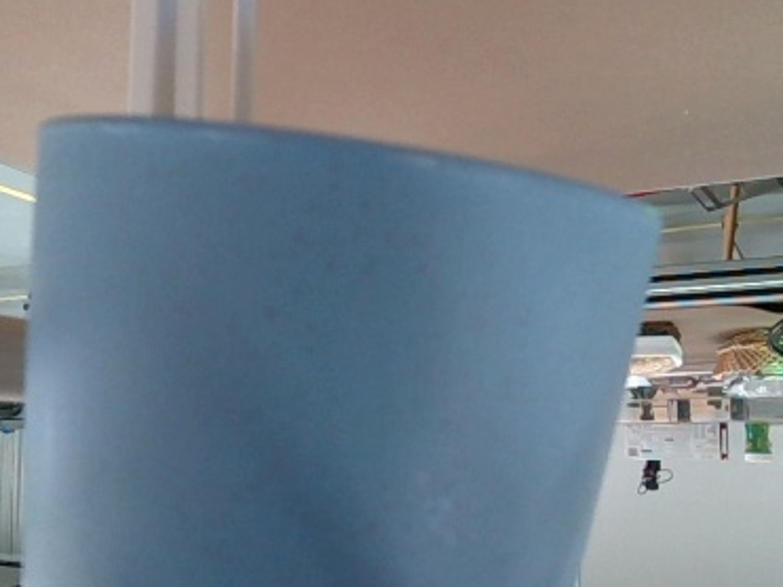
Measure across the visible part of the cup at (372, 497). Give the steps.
True size ~ 6.9 cm
Endpoints: (25, 480), (594, 509)
Size in pixels = sqrt((594 - 25)**2 + (509 - 480)**2) = 570 px
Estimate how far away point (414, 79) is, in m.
0.415
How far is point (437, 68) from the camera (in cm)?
40.2
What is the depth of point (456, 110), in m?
0.457
